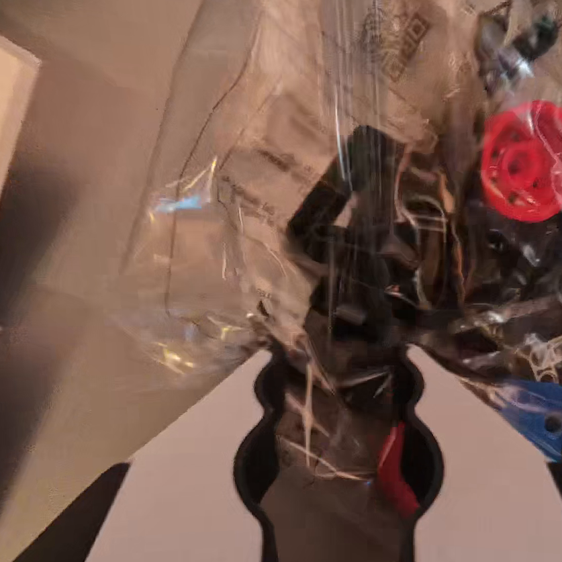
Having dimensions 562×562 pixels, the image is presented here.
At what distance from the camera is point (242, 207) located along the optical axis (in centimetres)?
14.8

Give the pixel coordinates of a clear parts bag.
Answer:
(429, 197)

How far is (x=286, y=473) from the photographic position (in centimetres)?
14.6

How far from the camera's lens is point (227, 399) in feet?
0.357

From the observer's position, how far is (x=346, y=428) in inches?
5.31

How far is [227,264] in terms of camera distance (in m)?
0.146

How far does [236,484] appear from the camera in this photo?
0.278 ft

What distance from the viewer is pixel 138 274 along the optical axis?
15.6cm

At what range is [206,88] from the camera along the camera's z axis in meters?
0.170
